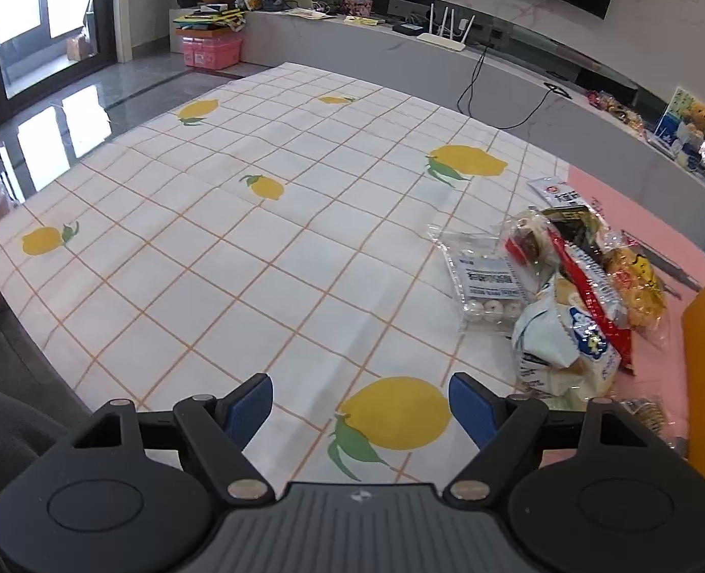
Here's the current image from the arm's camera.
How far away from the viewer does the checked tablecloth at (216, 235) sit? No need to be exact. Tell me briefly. Roughly 29 cm.
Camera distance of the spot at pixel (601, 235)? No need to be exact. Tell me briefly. Approximately 36 cm.
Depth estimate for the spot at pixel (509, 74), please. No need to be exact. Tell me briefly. Approximately 121 cm.
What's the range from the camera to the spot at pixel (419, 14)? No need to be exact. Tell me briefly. 139 cm.
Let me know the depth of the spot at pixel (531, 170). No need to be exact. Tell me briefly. The depth is 44 cm.
